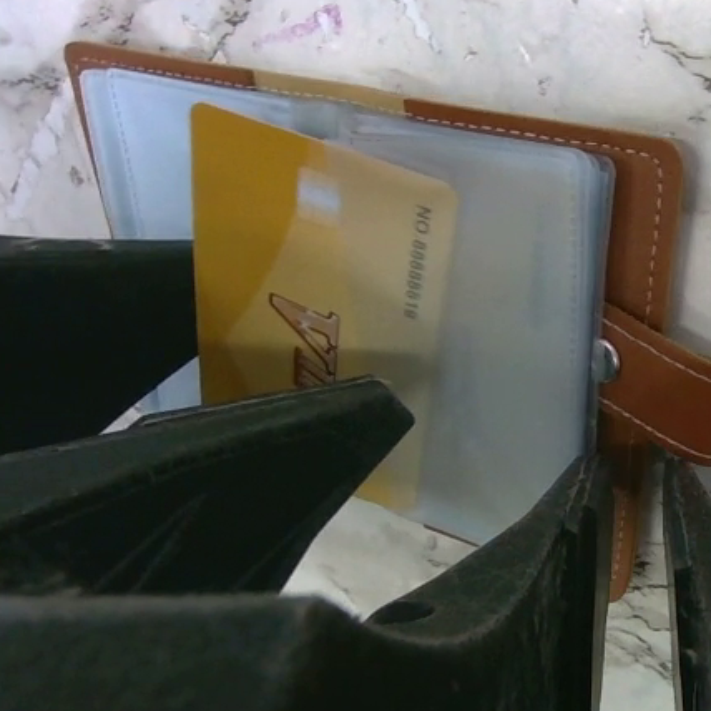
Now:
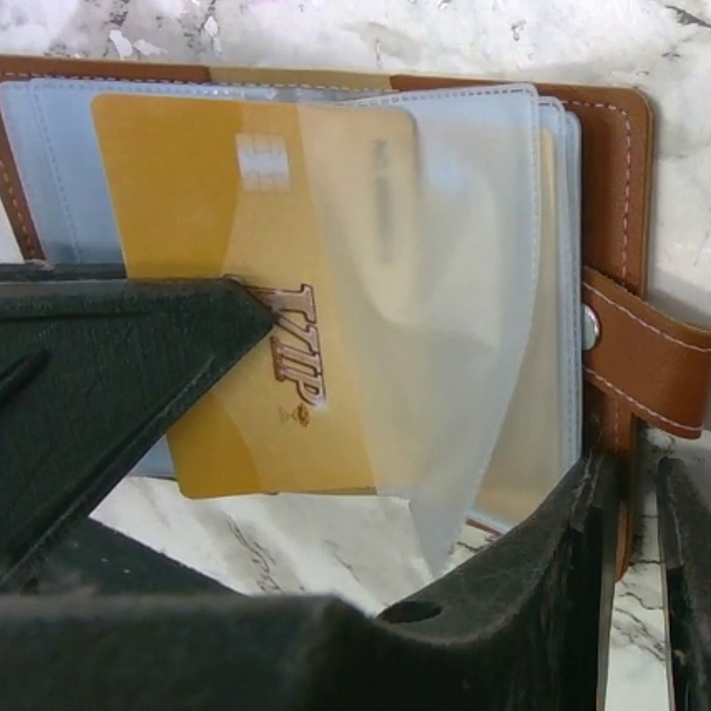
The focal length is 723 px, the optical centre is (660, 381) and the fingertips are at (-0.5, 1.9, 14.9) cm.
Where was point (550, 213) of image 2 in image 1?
[576, 255]
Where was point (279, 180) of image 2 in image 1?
[330, 215]
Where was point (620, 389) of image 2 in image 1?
[637, 418]
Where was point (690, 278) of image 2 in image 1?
[708, 324]
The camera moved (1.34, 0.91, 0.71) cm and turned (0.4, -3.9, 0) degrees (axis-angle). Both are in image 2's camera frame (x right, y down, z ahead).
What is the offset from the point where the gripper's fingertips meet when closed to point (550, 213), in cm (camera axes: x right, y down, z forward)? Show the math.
Same point in image 1: (576, 255)
Lens distortion: small
Corrected for the turn = (576, 255) rotated by (-0.4, 3.9, 0) degrees = (626, 261)
Disparity in x = 626 - 550 = 76 px
Pixels from centre = 626 - 660 = -34 px
Depth = (focal length * move right - pixels from centre * move ahead) / disparity = (723 * 1.34 - (-34) * 0.71) / 76 = (968.82 - (-24.14)) / 76 = 992.96 / 76 = 13.1 cm
Right of the camera = (x - centre x) * depth / focal length = (550 - 660) * 13.1 / 723 = -2.0 cm
Down from the camera = (y - centre y) * depth / focal length = (213 - 381) * 13.1 / 723 = -3.0 cm
From the fingertips = (right, down, depth) - fingertips = (-2.0, -3.0, 13.1) - (-0.5, 1.9, 14.9) = (-1.5, -4.9, -1.8) cm
Between the fingers? no
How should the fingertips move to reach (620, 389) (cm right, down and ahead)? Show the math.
Same point in image 1: (637, 418)
Lens distortion: small
Corrected for the turn = (637, 418) rotated by (-0.4, 3.9, 0) degrees = (686, 423)
Disparity in x = 686 - 620 = 66 px
Pixels from centre = 686 - 660 = 26 px
Depth = (focal length * move right - pixels from centre * move ahead) / disparity = (723 * 1.34 - 26 * 0.71) / 66 = (968.82 - 18.46) / 66 = 950.36 / 66 = 14.4 cm
Right of the camera = (x - centre x) * depth / focal length = (620 - 660) * 14.4 / 723 = -0.8 cm
Down from the camera = (y - centre y) * depth / focal length = (389 - 381) * 14.4 / 723 = 0.2 cm
From the fingertips = (right, down, depth) - fingertips = (-0.8, 0.2, 14.4) - (-0.5, 1.9, 14.9) = (-0.3, -1.7, -0.5) cm
Between the fingers? maybe
